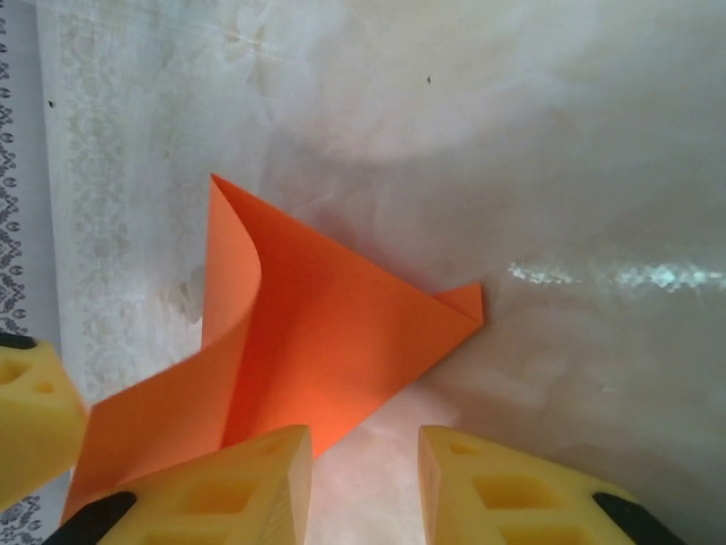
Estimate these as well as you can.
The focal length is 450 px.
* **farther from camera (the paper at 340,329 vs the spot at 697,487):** paper at 340,329
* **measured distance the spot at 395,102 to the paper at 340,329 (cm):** 5.4
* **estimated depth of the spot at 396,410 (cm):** 10.9
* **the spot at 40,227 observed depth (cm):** 60.1
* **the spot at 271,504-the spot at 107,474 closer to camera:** spot at 271,504
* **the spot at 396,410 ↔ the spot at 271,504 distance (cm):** 5.2
